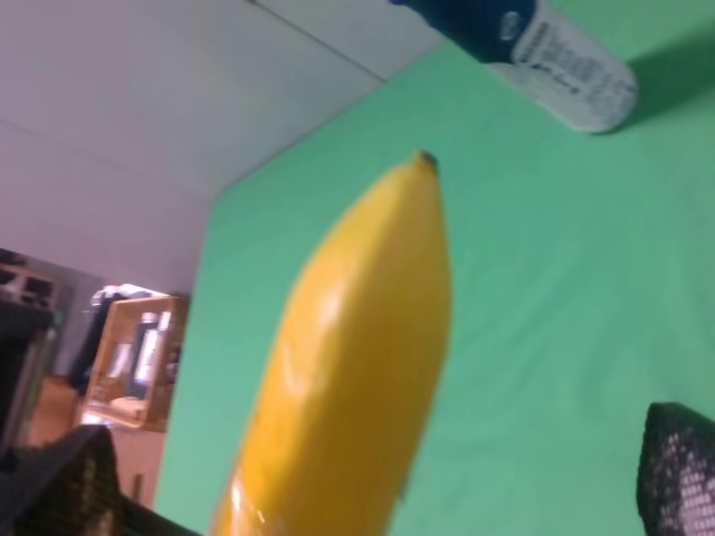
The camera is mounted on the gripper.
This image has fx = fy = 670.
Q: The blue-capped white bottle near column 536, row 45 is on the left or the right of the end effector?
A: right
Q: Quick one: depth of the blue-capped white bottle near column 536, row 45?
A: approx. 381 millimeters
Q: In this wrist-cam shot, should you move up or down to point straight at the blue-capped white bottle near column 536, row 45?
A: up
